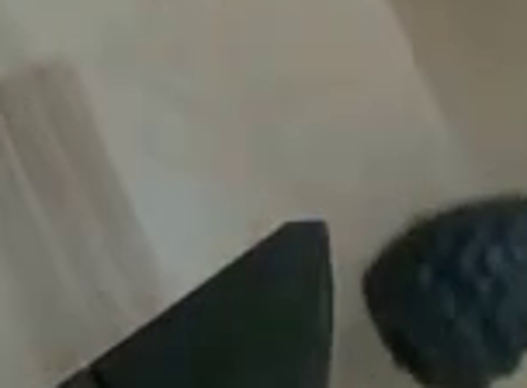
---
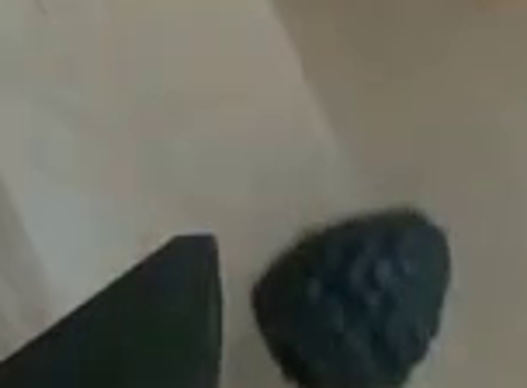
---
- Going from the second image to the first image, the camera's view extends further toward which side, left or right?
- left
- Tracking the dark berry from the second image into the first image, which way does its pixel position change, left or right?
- right
